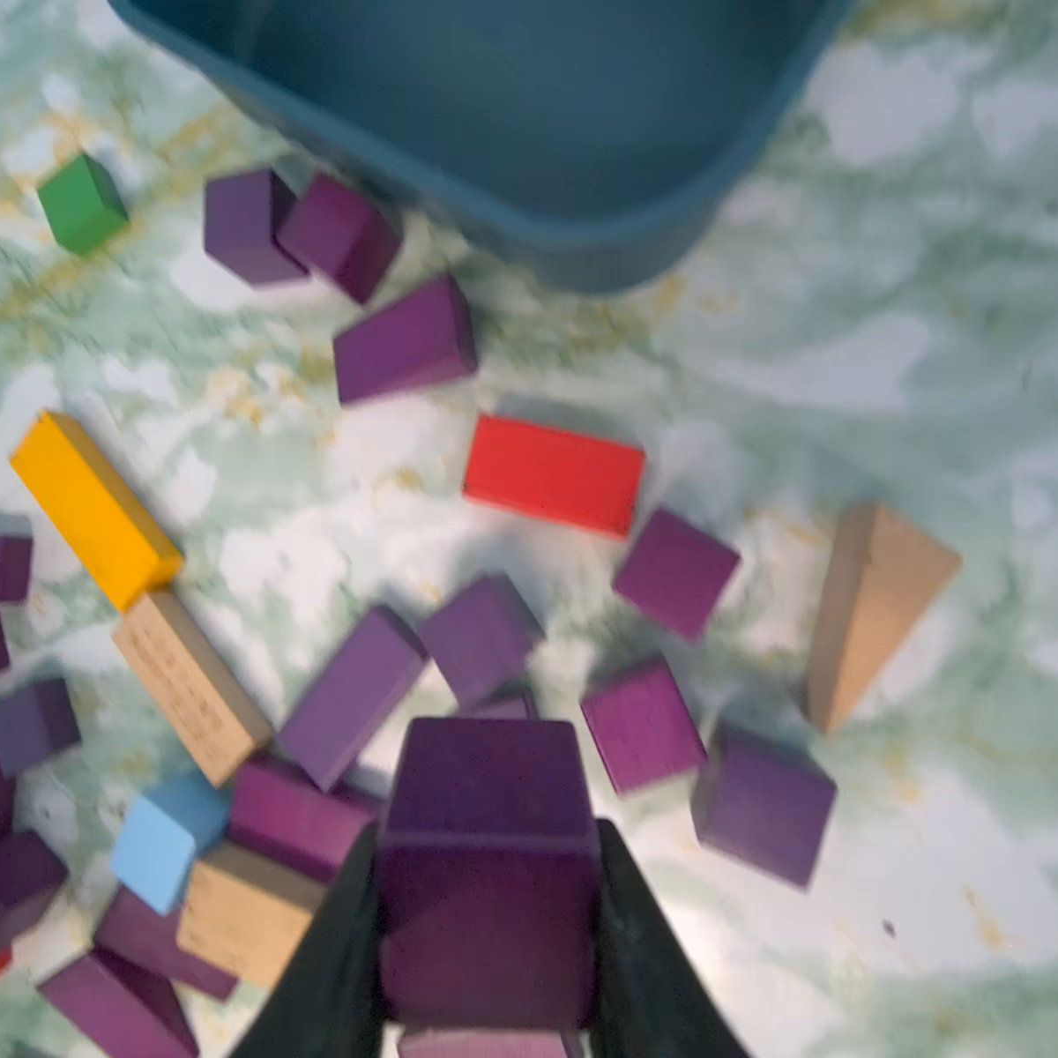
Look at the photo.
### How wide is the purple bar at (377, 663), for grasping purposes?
~29 mm

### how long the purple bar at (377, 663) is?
~63 mm

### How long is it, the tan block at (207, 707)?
~74 mm

